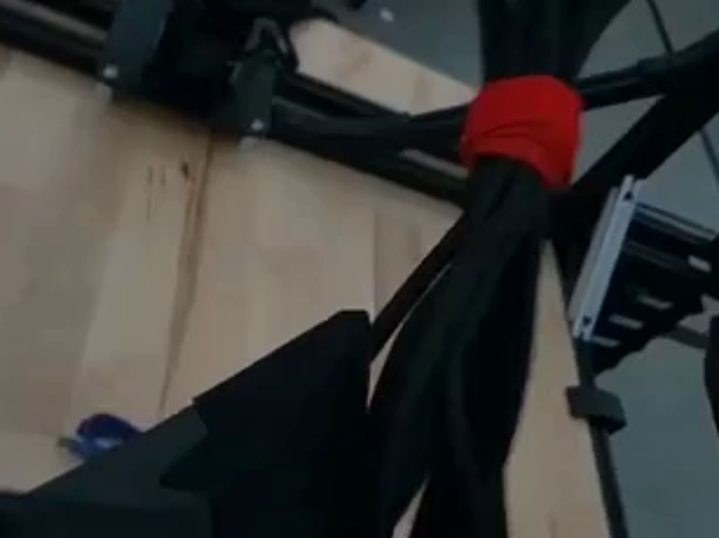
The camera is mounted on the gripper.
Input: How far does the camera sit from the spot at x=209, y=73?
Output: approx. 577 millimetres
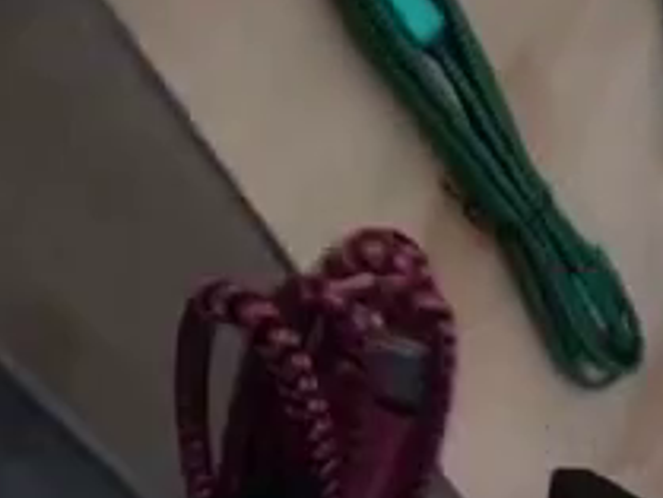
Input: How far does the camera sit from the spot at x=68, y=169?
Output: approx. 190 millimetres
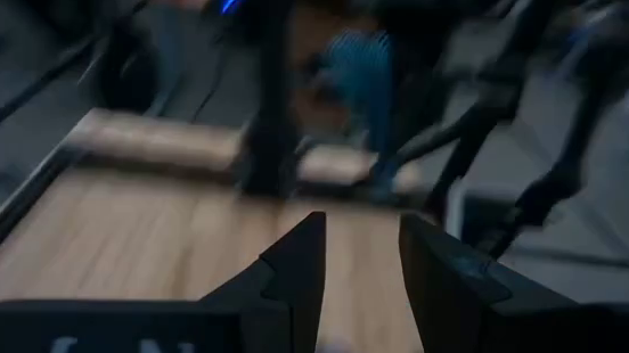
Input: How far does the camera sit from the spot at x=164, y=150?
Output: approx. 771 millimetres
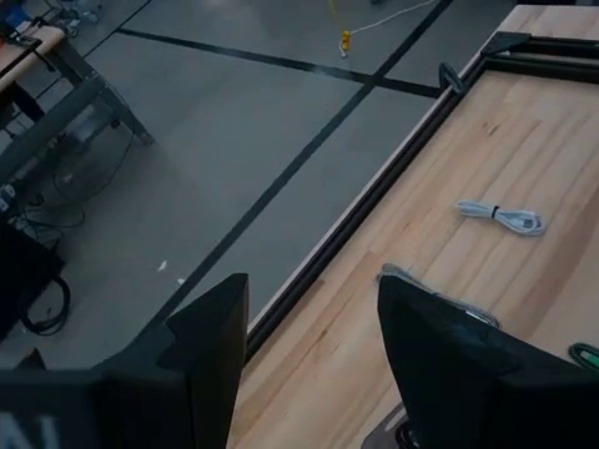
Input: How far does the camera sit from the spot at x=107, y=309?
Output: approx. 1969 millimetres
